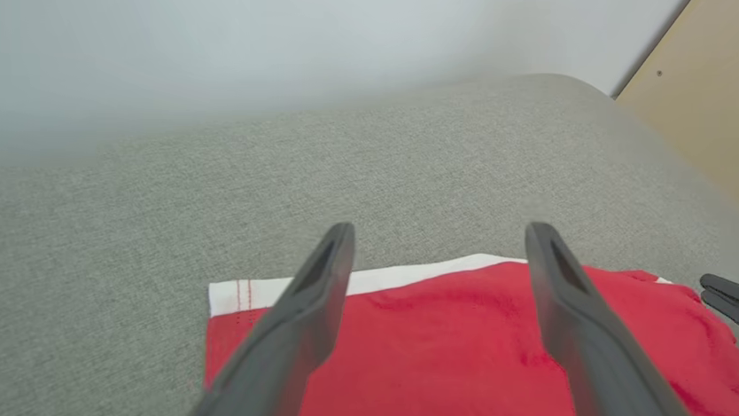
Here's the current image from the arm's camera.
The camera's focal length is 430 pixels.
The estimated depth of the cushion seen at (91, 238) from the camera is 21.7 cm.
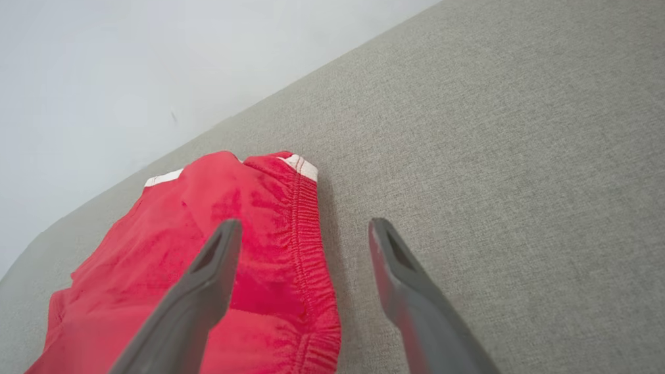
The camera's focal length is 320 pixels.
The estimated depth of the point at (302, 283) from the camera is 17.2 cm.
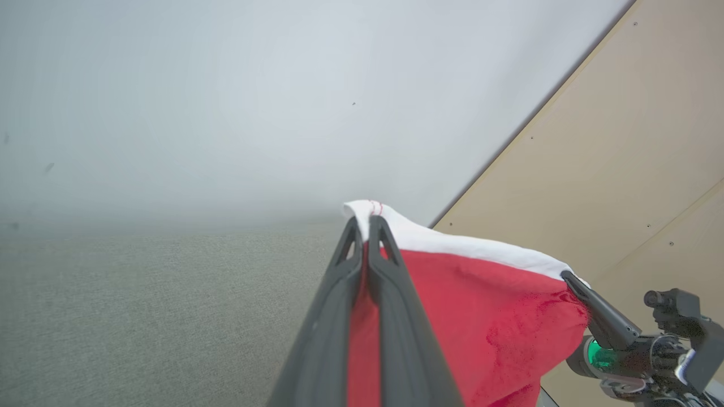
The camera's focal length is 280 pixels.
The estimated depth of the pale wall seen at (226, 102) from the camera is 34.2 cm.
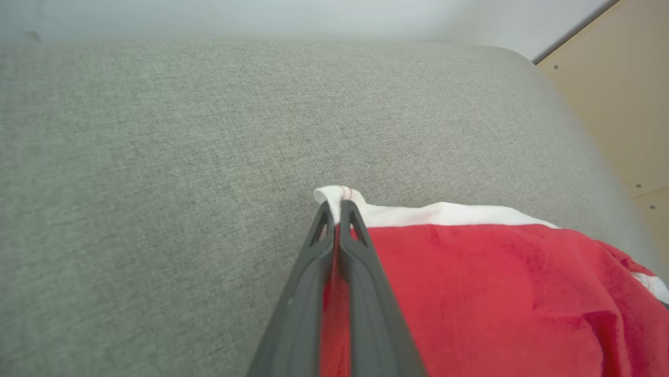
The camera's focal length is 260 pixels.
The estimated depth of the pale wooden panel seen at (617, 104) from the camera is 58.5 cm.
